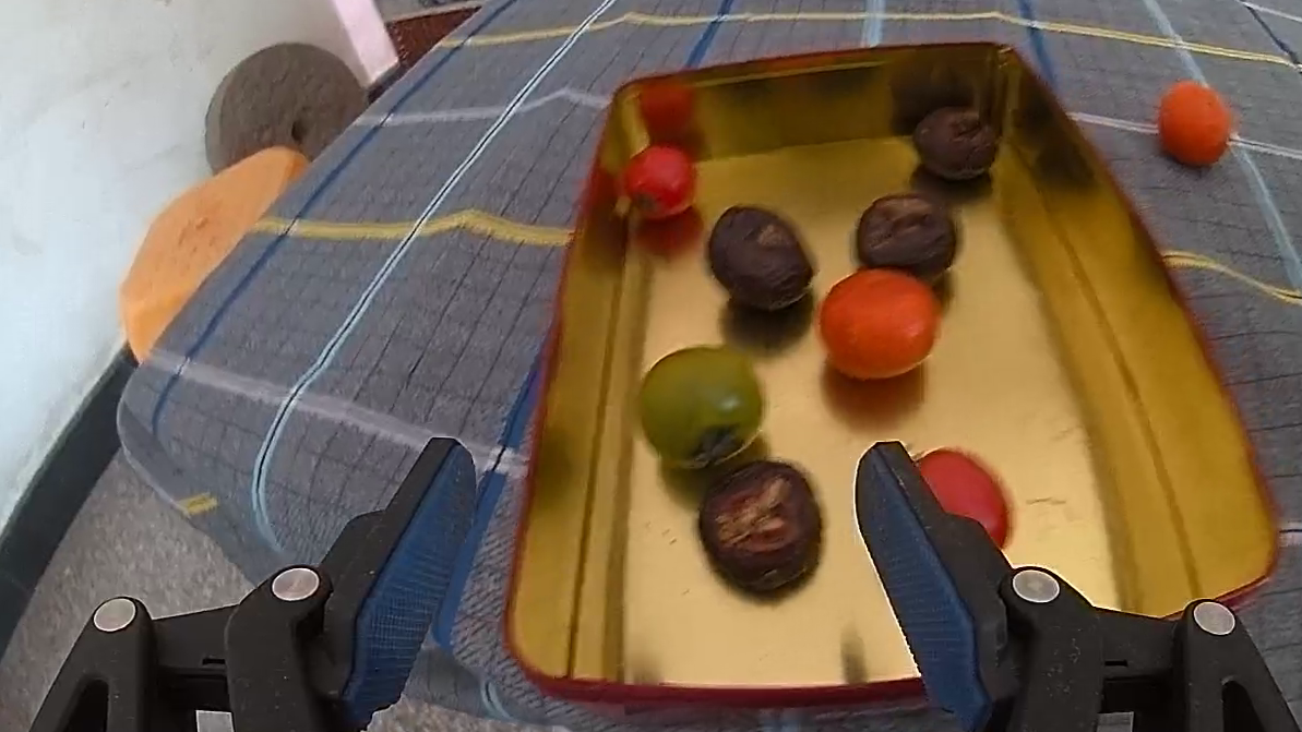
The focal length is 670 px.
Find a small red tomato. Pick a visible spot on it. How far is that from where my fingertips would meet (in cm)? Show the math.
Where the fingertips would meet: pixel (660, 445), depth ≈ 13.1 cm
Small red tomato: pixel (661, 176), depth ≈ 26.7 cm
Ahead = object depth − fingertip depth = 26.7 − 13.1 = 13.6 cm
Right of the fingertips ≈ 0.0 cm
Down from the fingertips ≈ -7.3 cm
Total distance = √(ahead² + right² + down²) = √(13.6² + 0.0² + (-7.3)²) = 15.4 cm
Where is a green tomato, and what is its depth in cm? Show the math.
Location: (699, 397)
Edges: (640, 421), (760, 391)
Apparent span = √((760 − 640)² + (421 − 391)²) = 124 px
Real span ≈ 3.4 cm
Depth = focal length × real span ÷ apparent span = 670 × 3.4 ÷ 124 = 18.4 cm
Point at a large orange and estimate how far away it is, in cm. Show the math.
Location: (874, 318)
Edges: (817, 324), (938, 324)
Apparent span = 938 − 817 = 121 px
Real span ≈ 3.7 cm
Depth = focal length × real span ÷ apparent span = 670 × 3.7 ÷ 121 = 20.5 cm
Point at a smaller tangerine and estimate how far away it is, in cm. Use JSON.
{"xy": [1195, 126], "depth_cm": 22.5}
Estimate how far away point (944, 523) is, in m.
0.083
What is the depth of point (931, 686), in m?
0.070
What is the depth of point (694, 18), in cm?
43.4
